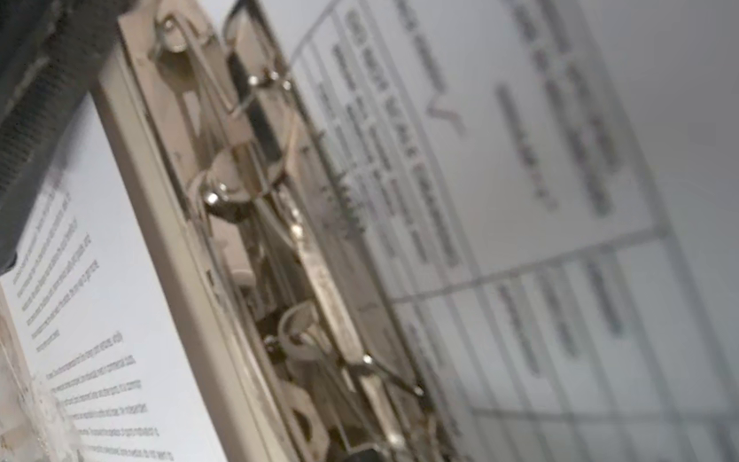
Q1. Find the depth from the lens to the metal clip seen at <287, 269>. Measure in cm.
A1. Maybe 9.3 centimeters.

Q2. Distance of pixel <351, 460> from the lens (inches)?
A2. I'd estimate 3.7 inches.

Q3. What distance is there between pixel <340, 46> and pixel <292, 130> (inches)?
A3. 0.6 inches

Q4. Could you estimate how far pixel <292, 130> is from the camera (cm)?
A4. Its depth is about 8.2 centimeters.

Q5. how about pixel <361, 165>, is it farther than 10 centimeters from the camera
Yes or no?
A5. No

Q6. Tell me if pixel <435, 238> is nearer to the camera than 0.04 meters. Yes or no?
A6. No

